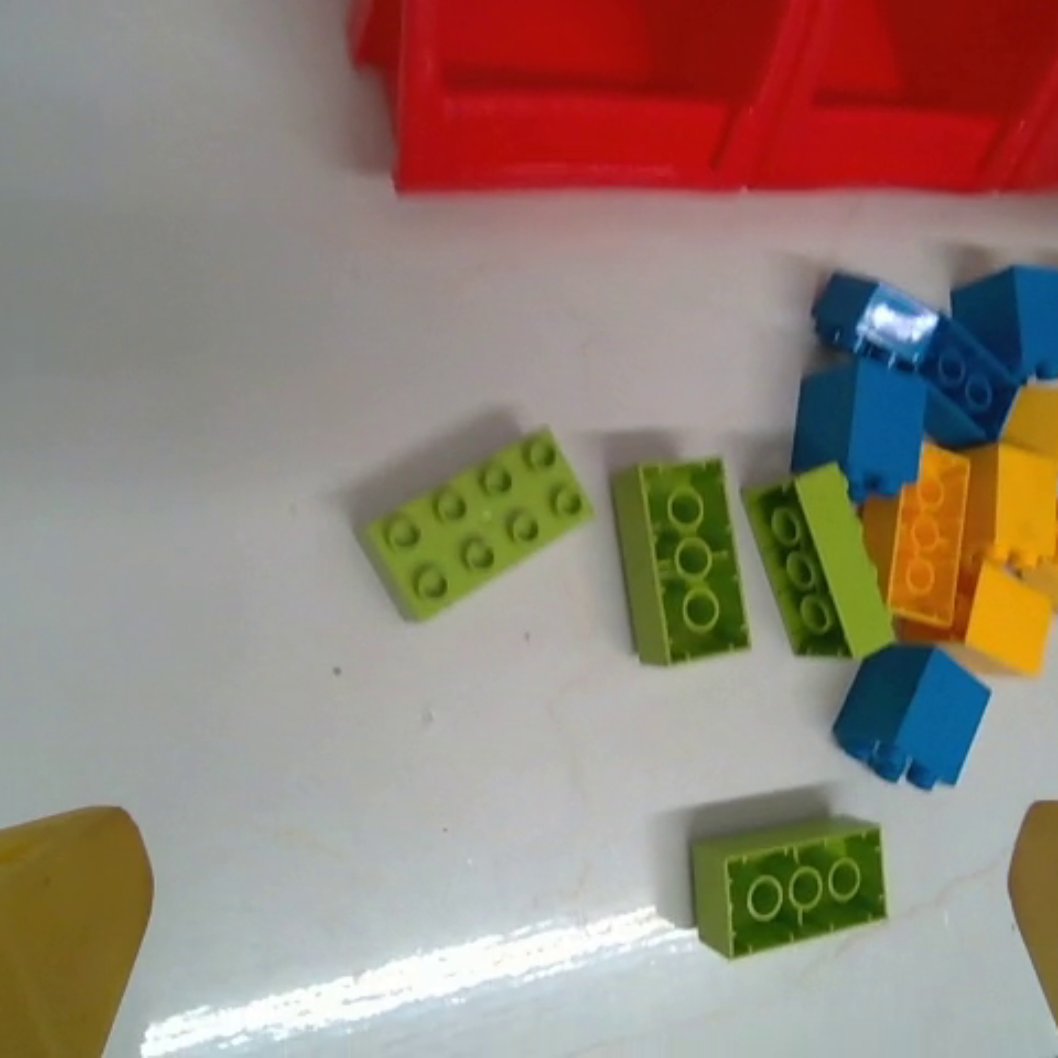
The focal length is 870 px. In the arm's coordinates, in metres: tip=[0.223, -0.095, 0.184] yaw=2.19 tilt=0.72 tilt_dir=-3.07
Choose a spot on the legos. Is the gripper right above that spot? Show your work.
Legos: at (691, 556)
Going straight down, the gripper lands at: (333, 731)
Offset right in the image ≈ 0.110 m
Offset up in the image ≈ 0.052 m
Image right, in the arm's axes = (cos(yaw), sin(yaw)) = (cos(2.19), sin(2.19)) = (-0.580, 0.814)
Image up, in the arm's axes = (-sin(yaw), cos(yaw)) = (-0.814, -0.580)
Move = offset right × image right + offset up × image up = 0.110 × (-0.580, 0.814) + 0.052 × (-0.814, -0.580) = (-0.106, 0.059) m
Target = tip + move = (0.223, -0.095) + (-0.106, 0.059) = (0.117, -0.036) m
Length of the move = √((-0.106)² + 0.059²) = 0.121 m
Lined up (within 0.02 m)? 0.121 ≥ 0.02, so no
